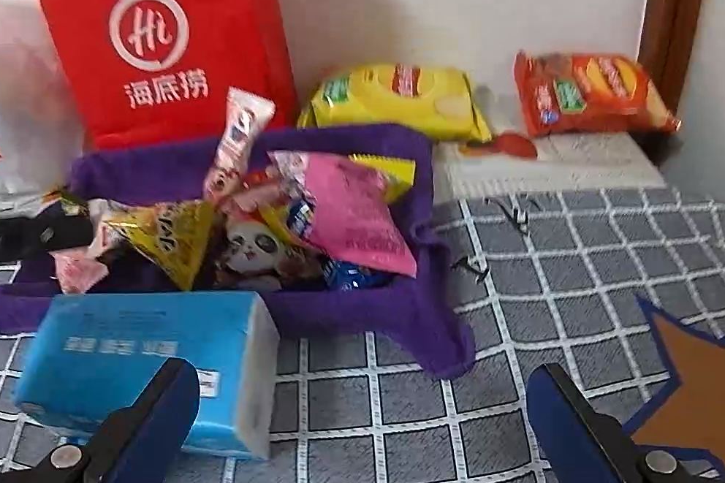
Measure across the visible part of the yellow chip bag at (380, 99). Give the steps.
Actual size ≈ 16.5 cm
Opposite edges: (314, 95), (476, 106)
Size in pixels = sqrt((476 - 314)^2 + (106 - 95)^2) = 162 px
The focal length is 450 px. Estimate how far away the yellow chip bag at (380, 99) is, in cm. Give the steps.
Depth = focal length * actual size / size in pixels = 450 * 16.5 / 162 = 45.8 cm
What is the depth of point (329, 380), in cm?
26.3
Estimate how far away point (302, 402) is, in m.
0.25
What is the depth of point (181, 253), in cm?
30.9
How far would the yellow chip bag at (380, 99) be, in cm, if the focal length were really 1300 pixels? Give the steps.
Depth = focal length * actual size / size in pixels = 1300 * 16.5 / 162 = 132.4 cm
